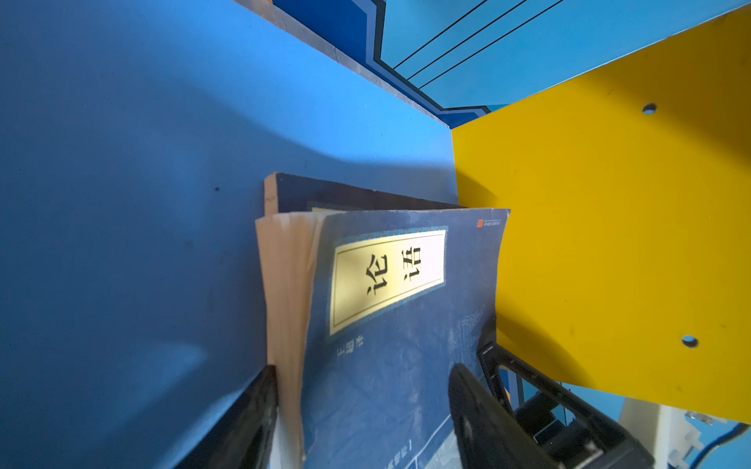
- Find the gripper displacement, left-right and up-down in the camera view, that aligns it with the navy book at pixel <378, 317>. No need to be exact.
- 6 mm to the right, 7 mm up
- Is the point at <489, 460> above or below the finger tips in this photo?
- below
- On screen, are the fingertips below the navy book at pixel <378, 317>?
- yes
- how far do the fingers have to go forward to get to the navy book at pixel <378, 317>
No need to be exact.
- 22 mm
